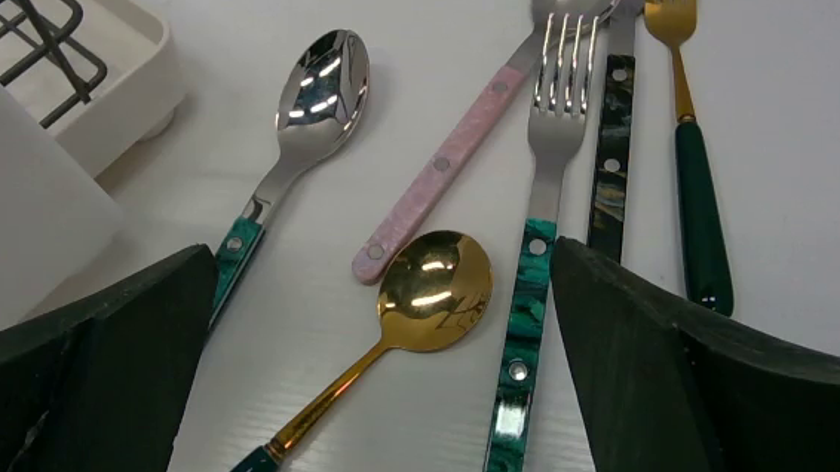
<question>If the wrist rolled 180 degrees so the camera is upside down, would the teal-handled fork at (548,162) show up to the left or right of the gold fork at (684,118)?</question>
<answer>right</answer>
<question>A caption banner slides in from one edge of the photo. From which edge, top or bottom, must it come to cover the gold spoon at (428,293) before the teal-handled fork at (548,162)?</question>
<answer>bottom</answer>
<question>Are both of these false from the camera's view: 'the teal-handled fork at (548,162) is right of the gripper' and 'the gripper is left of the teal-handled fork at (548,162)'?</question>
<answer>no</answer>
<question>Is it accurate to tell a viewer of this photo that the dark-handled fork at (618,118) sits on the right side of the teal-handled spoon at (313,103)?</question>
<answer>yes</answer>
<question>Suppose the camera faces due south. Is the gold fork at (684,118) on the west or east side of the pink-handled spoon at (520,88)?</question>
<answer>west</answer>
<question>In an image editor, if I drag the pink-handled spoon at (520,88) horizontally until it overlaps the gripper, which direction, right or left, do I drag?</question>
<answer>left</answer>
